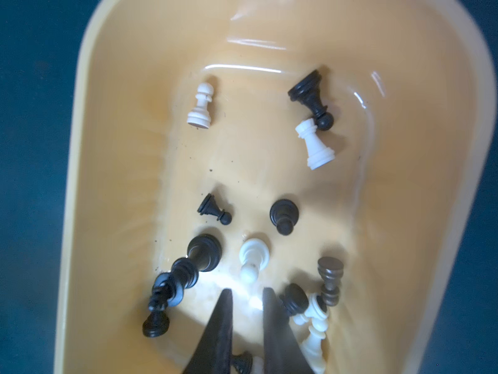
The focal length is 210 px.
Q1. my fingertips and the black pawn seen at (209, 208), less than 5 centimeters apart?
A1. No.

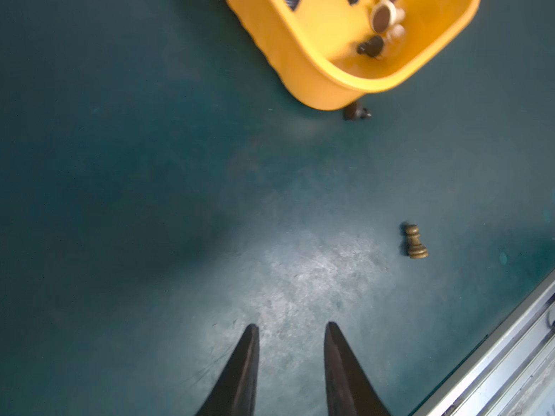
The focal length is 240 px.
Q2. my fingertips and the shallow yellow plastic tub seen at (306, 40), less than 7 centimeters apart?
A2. No.

